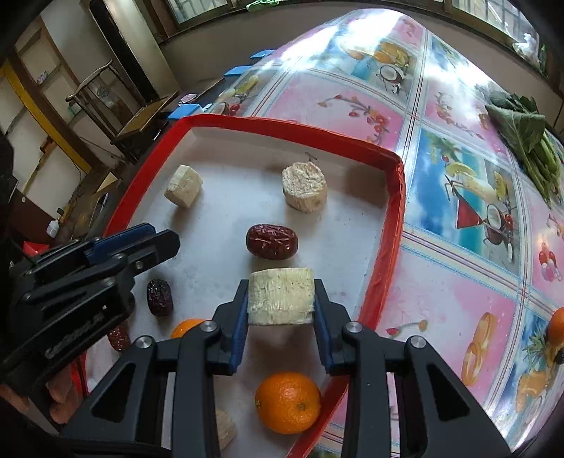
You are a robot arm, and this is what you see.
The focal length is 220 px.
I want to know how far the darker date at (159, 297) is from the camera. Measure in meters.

about 0.126 m

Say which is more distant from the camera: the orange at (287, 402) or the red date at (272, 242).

the red date

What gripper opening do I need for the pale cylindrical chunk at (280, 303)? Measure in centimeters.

about 3.2 cm

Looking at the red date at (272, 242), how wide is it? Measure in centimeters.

about 2.1 cm

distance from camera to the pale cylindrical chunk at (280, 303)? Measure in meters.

about 0.094 m

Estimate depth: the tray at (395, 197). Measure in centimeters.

about 12.3 cm

